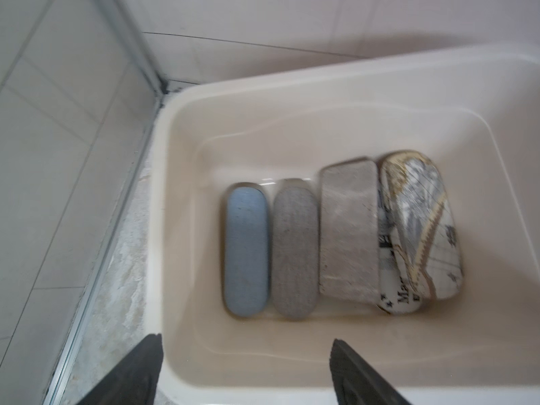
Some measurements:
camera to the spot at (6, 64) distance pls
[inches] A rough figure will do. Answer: 9 inches
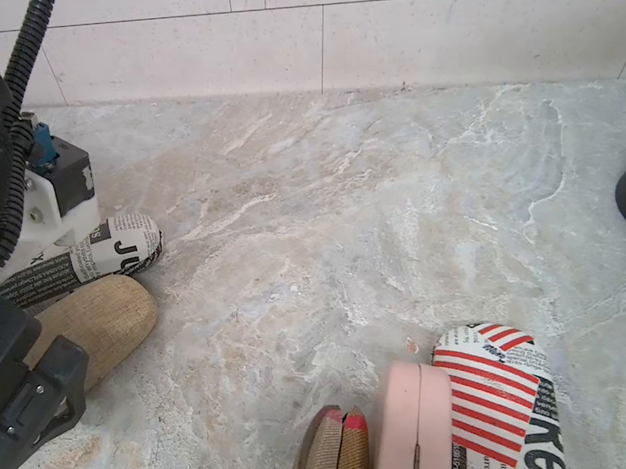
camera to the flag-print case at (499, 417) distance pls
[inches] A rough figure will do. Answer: 9 inches
